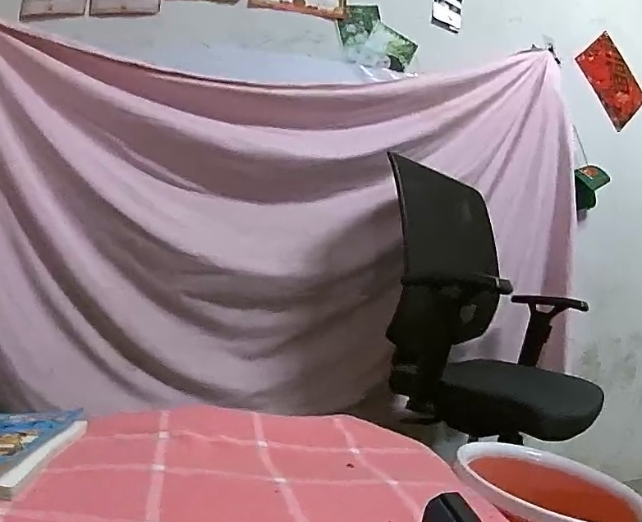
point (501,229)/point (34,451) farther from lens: point (501,229)
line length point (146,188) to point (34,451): 36.5 inches
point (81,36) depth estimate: 47.2 inches
